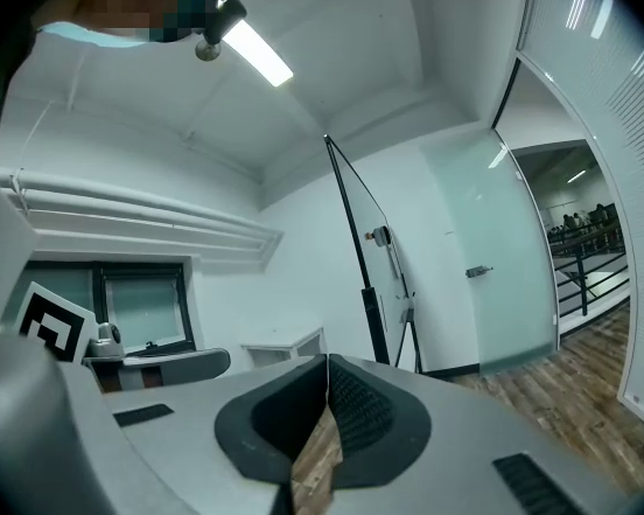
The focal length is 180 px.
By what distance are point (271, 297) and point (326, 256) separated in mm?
1037

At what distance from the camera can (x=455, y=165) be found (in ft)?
4.503

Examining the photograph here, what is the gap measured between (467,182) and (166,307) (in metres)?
3.316

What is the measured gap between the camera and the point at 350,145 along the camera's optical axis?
2071 mm

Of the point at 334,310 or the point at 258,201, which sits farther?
the point at 258,201

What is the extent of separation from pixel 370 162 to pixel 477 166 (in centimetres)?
112.6

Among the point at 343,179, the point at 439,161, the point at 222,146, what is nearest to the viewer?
the point at 343,179

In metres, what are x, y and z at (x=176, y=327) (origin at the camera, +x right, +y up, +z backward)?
(-1.613, -0.750, -1.544)

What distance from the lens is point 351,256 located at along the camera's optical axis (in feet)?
6.273

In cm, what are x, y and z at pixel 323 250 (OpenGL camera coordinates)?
(2.1, 8.3, -208.5)

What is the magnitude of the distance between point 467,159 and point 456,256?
3.232 feet

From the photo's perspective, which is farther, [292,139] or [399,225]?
[292,139]

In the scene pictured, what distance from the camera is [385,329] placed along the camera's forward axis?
480 millimetres

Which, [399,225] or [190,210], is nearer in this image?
[190,210]

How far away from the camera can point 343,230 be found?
1.976 metres

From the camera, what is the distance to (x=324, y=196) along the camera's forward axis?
6.958 feet

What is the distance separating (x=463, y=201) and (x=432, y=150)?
63.5 cm

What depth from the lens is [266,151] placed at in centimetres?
242.9

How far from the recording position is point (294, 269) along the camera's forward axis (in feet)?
7.454

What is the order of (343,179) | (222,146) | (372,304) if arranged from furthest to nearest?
(222,146), (343,179), (372,304)

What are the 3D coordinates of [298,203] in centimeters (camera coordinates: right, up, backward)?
(-32.1, 72.2, -231.2)

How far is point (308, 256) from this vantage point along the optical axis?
7.156ft

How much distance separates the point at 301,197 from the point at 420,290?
71.17 inches
